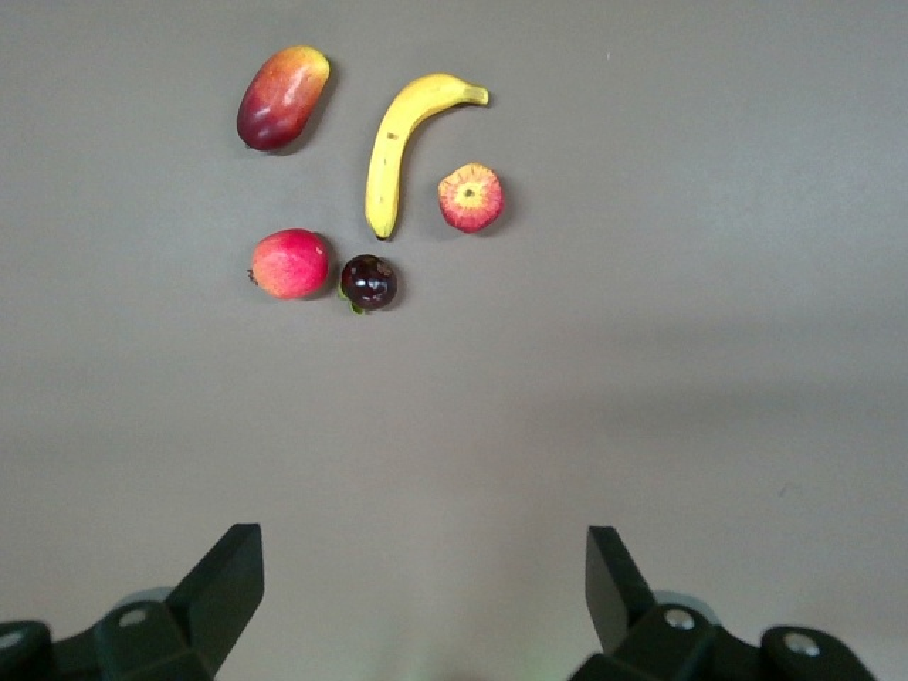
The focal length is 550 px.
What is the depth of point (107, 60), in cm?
61.3
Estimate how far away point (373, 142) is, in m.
0.609
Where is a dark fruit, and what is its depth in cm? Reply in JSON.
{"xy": [366, 277], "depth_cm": 58.1}
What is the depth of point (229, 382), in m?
0.662
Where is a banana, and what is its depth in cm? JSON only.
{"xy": [433, 92], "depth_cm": 56.7}
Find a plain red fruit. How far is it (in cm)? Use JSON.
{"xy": [288, 270], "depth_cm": 57.4}
